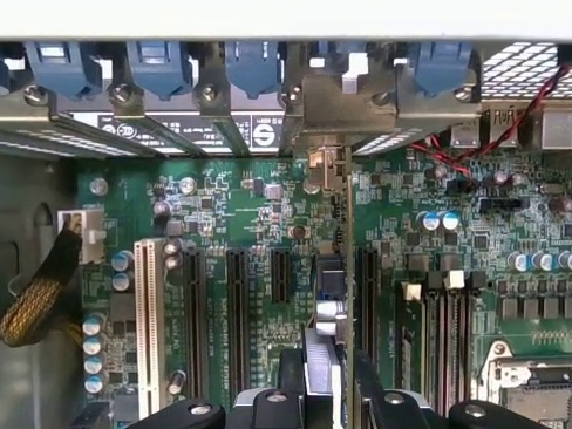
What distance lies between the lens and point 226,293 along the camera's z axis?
0.221 metres

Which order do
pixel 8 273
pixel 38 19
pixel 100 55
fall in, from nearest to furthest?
1. pixel 38 19
2. pixel 100 55
3. pixel 8 273

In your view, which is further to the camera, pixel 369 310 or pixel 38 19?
pixel 369 310

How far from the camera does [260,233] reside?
8.69 inches

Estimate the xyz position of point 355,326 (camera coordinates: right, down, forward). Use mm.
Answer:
(34, 54, 221)

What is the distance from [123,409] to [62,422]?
0.027 meters

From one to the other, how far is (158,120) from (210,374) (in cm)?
14.2

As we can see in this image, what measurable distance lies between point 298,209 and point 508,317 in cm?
11.5

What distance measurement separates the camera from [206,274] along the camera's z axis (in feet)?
0.723

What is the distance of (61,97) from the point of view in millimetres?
110

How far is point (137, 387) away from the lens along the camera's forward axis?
8.66 inches

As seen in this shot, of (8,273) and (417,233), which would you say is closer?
(8,273)

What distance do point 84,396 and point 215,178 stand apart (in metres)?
0.124

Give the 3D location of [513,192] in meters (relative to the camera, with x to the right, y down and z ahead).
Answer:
(0.111, -0.011, 0.224)

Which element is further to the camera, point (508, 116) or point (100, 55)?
point (508, 116)

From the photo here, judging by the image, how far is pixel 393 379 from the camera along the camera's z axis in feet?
0.735

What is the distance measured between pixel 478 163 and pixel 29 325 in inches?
7.86

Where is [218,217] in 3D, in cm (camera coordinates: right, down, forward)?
(-3.2, 0.1, 22.0)

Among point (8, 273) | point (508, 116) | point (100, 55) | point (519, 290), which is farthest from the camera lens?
point (519, 290)

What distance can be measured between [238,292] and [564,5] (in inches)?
6.68

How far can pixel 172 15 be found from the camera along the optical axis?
67 mm

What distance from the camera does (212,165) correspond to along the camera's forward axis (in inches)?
8.64

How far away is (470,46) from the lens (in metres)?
0.096
